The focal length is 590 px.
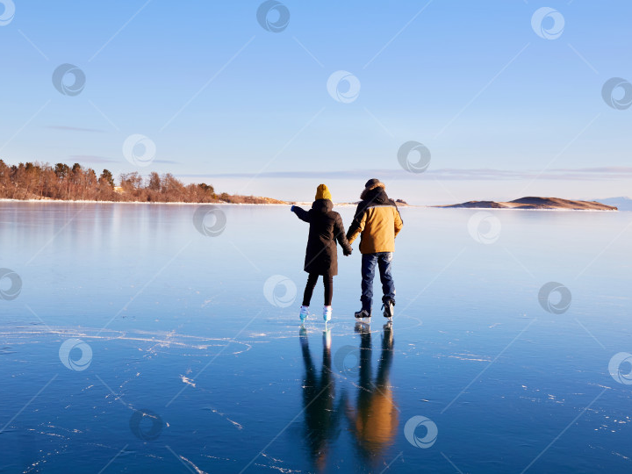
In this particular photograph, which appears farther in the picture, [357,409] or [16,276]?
[16,276]

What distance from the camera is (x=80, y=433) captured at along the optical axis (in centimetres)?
447

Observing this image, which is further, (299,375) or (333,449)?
(299,375)

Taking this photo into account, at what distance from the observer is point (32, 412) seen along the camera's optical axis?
16.0 feet

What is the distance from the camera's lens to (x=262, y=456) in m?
4.08

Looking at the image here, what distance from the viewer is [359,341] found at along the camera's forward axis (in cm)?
781

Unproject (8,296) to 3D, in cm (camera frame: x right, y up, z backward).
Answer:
(-538, -104, -1041)

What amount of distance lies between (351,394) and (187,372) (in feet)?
5.83

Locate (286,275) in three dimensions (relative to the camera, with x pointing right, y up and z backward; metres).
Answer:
(-0.72, -0.94, -14.38)

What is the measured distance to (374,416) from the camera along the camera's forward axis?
16.1 feet

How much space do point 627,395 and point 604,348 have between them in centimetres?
193

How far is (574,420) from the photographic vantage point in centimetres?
494

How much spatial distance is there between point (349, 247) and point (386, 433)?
4.97 meters

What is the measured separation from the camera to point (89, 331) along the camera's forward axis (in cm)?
798

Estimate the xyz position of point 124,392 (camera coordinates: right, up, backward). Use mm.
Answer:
(-1757, -1429, -5426)

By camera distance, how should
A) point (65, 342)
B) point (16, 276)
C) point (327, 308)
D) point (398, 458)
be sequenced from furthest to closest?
point (16, 276), point (327, 308), point (65, 342), point (398, 458)

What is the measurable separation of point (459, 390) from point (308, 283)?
157 inches

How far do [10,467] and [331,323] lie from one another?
18.2 feet

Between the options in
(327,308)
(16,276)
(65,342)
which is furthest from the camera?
(16,276)

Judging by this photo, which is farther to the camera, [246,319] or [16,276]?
[16,276]

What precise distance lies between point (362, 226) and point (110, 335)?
13.3 feet

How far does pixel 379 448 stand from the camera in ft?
14.0

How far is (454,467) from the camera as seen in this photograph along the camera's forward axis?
12.9ft
